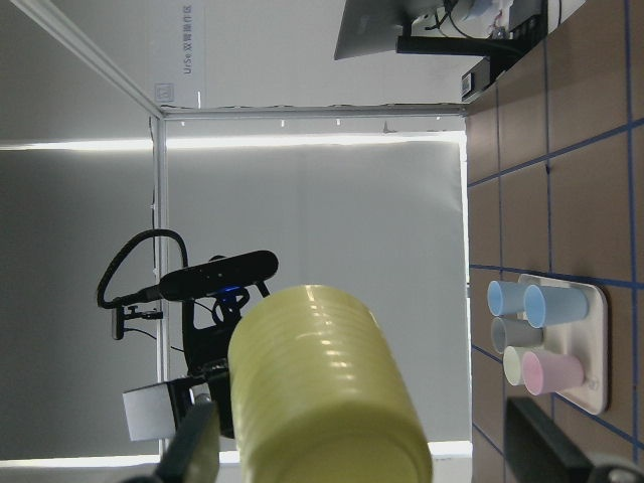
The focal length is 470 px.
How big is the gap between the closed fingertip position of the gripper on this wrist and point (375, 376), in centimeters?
1.6

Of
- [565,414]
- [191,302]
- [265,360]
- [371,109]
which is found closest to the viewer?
[265,360]

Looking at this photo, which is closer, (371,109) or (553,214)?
(553,214)

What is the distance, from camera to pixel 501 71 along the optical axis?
115.8 cm

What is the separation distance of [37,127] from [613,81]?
7.593 ft

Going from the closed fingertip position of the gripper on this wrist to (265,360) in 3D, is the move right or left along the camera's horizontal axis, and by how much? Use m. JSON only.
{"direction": "left", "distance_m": 0.034}

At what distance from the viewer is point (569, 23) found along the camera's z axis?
2.780 feet

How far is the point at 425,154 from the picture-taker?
6.870 ft

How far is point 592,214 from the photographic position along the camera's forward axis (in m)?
0.793

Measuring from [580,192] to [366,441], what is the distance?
82.9cm

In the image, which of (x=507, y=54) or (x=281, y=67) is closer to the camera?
(x=507, y=54)

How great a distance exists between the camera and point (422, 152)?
209.3cm

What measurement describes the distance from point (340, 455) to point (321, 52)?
2.312 metres

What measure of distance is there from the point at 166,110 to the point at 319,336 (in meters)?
1.276

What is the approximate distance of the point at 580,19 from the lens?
81.1 cm

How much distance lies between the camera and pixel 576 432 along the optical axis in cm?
86.1

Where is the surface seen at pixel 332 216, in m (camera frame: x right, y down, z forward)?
(0.021, -0.098, 2.095)

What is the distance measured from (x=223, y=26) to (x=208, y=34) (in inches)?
3.23

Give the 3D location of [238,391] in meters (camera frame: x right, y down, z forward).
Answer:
(-0.032, 0.056, 0.170)

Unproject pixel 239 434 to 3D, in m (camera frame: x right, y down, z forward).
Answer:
(-0.029, 0.065, 0.155)

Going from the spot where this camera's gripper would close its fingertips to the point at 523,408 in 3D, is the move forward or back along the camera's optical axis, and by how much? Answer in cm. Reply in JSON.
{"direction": "back", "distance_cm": 2.4}

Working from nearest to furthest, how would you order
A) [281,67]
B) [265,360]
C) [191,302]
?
[265,360]
[191,302]
[281,67]

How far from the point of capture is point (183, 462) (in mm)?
112

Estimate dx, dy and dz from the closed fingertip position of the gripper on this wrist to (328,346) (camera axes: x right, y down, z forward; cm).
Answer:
(-1.1, -2.2, 0.6)

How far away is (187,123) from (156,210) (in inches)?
10.71

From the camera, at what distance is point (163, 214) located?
1333mm

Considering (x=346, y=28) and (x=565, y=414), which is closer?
(x=565, y=414)
